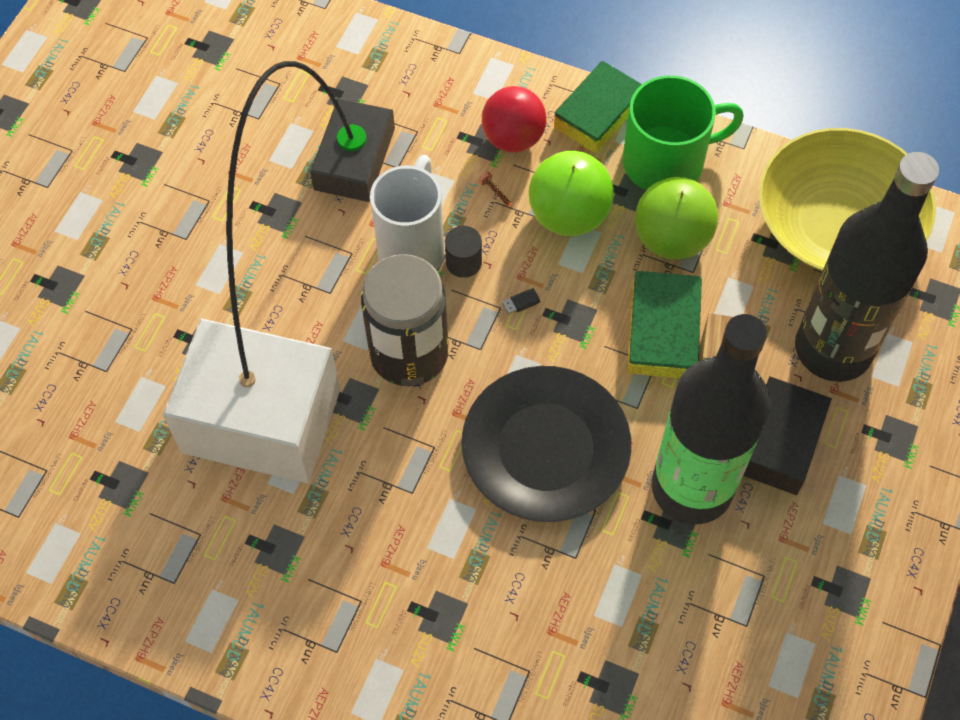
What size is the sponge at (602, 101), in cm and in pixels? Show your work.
Physical size ≈ 9.0 cm
Endpoints: (570, 137), (626, 75)
Size in pixels = √((626 − 570)² + (137 − 75)²) = 84 px
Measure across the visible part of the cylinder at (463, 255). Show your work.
Physical size ≈ 5.0 cm
Endpoints: (463, 226), (463, 277)
Size in pixels = 277 − 226 = 51 px
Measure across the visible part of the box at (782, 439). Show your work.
Physical size ≈ 9.5 cm
Endpoints: (768, 484), (800, 387)
Size in pixels = √((800 − 768)² + (484 − 387)²) = 102 px
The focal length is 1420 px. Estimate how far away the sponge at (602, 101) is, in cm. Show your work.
Distance from the camera = focal length × physical size / size in pixels = 1420 × 9.0 / 84 = 152.1 cm
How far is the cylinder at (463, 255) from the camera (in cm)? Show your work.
Distance from the camera = focal length × physical size / size in pixels = 1420 × 5.0 / 51 = 139.2 cm
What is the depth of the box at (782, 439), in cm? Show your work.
Distance from the camera = focal length × physical size / size in pixels = 1420 × 9.5 / 102 = 132.3 cm
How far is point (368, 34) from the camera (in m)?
1.542
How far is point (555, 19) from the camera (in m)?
2.450
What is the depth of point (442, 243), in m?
1.390
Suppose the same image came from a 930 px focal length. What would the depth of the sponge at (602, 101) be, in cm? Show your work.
Distance from the camera = focal length × physical size / size in pixels = 930 × 9.0 / 84 = 99.6 cm
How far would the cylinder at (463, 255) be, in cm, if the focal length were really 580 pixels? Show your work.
Distance from the camera = focal length × physical size / size in pixels = 580 × 5.0 / 51 = 56.9 cm
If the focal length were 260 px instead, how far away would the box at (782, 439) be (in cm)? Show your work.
Distance from the camera = focal length × physical size / size in pixels = 260 × 9.5 / 102 = 24.2 cm
